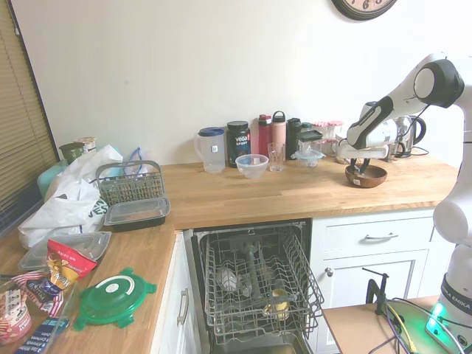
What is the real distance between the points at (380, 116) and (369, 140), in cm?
13.1
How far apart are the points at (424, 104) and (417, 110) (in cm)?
3.7
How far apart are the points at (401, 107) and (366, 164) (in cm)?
44.0
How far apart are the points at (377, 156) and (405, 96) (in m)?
0.428
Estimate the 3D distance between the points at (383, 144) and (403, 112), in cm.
20.2
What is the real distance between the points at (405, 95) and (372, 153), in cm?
41.5
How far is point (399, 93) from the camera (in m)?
0.869
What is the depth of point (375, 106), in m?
0.940
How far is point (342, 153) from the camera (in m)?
1.244
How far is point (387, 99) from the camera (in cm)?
89.4
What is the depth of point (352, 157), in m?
1.255
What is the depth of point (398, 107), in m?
0.877
